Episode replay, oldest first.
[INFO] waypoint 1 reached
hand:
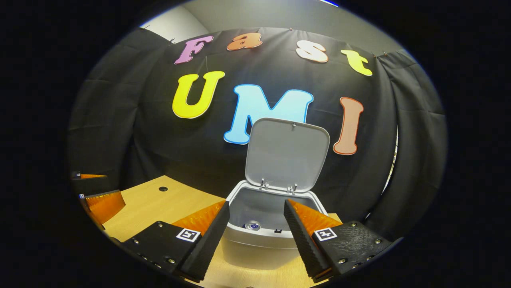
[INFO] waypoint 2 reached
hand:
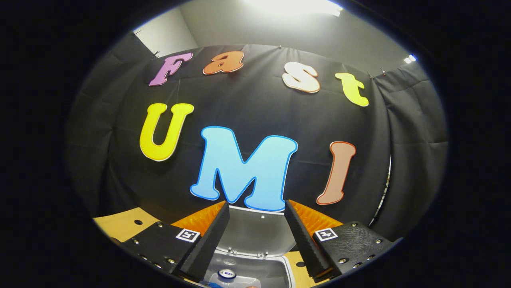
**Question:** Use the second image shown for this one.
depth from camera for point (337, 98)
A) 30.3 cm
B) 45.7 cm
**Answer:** B

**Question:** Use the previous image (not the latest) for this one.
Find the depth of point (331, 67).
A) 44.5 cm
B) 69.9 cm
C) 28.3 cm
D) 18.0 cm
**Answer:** A

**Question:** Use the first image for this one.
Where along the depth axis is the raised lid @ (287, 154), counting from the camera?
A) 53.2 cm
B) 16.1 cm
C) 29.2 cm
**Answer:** C

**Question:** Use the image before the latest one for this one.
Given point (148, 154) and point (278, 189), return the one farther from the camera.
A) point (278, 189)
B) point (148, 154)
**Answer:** B

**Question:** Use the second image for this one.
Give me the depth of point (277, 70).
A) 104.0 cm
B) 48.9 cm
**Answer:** B

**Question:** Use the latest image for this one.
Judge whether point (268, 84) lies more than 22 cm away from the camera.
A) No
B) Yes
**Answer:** B

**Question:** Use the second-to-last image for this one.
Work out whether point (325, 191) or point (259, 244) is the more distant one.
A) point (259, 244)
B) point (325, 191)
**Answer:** B

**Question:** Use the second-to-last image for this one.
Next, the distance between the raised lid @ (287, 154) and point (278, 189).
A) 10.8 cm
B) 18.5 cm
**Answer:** A

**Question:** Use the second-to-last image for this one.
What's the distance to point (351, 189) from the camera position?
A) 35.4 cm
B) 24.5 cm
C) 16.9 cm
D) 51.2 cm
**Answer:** D

